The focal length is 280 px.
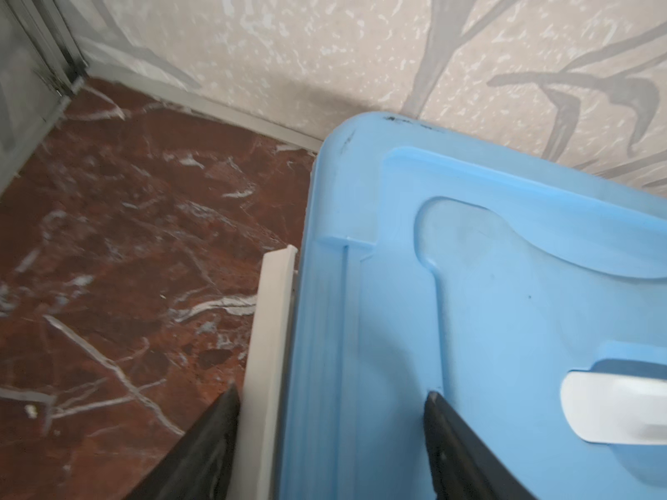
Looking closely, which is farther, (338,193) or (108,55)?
(108,55)

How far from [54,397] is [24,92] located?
0.305 meters

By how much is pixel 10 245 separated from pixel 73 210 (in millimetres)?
48

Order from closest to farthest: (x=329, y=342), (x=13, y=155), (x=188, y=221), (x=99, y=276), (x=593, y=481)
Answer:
(x=329, y=342)
(x=593, y=481)
(x=99, y=276)
(x=188, y=221)
(x=13, y=155)

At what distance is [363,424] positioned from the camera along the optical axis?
90mm

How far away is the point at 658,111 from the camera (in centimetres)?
29.3

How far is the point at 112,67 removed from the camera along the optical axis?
0.327m

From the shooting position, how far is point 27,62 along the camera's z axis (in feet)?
0.961

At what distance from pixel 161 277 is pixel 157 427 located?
0.370 feet

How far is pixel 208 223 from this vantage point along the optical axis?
0.922ft

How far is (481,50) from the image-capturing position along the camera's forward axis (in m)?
0.266

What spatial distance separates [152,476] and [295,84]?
344 millimetres

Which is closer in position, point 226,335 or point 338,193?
point 338,193

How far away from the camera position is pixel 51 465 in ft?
0.630

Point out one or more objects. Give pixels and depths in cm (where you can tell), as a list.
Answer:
- white latch (269, 346)
- lid (496, 281): 13.1 cm

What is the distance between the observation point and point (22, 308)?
0.710ft

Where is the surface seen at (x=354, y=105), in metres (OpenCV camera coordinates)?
(0.025, -0.161, 0.334)

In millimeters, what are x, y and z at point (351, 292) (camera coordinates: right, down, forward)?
(7, 14, 103)
